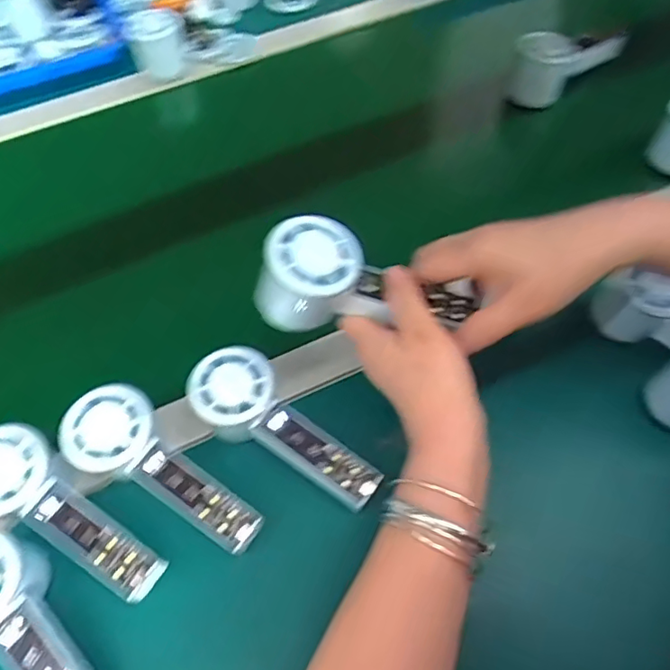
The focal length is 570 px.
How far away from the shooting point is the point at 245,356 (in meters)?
0.414

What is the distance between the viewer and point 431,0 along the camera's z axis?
0.788 metres

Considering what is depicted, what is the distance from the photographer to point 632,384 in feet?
1.509

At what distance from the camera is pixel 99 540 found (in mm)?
379

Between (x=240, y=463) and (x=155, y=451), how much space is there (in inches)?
2.64

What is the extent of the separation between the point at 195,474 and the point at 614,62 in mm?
683

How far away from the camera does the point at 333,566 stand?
412 millimetres

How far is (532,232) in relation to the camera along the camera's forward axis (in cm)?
35.2

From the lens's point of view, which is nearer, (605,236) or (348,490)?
(605,236)

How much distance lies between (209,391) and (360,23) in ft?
2.103

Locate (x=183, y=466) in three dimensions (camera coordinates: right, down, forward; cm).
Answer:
(-10.7, 9.2, 40.0)

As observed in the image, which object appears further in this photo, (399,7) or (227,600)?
(399,7)

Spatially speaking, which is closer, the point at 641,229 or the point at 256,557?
the point at 641,229

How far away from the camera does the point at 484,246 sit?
0.357 m

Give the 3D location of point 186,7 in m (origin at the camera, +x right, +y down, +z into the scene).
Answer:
(-0.192, -0.424, 0.736)

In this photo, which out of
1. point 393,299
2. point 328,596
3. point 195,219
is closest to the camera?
point 393,299

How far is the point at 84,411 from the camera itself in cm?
39.7

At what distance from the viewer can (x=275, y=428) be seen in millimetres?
404

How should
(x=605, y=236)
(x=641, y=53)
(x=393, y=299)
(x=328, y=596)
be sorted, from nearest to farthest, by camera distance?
(x=605, y=236), (x=393, y=299), (x=328, y=596), (x=641, y=53)

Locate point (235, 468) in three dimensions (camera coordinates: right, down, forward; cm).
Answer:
(-7.6, 10.2, 43.5)

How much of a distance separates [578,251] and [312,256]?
0.159 metres

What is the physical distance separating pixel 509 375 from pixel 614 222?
0.195 meters

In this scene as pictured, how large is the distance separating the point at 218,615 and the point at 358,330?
0.733ft
